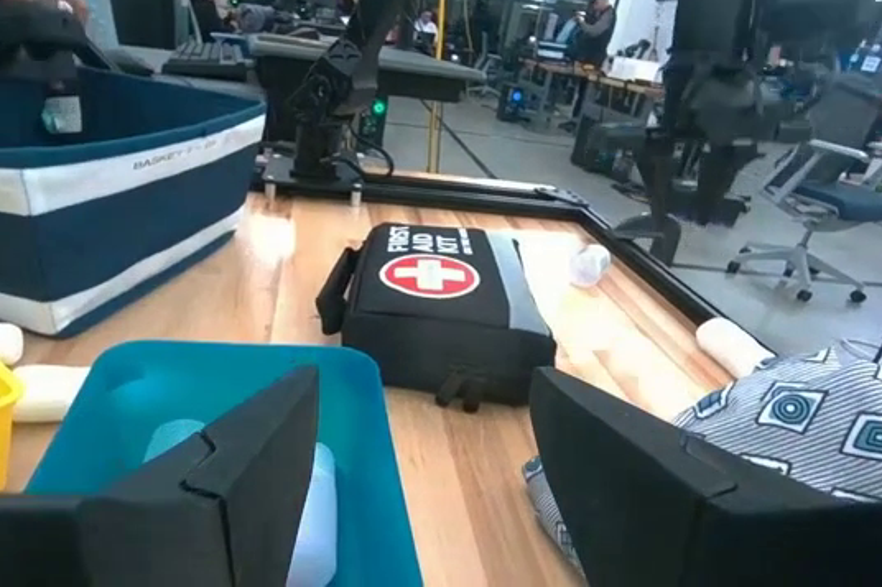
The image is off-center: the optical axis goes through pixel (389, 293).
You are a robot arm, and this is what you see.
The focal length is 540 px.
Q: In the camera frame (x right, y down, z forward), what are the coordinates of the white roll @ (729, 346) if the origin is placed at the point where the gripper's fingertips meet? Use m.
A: [0.268, 0.023, 0.316]
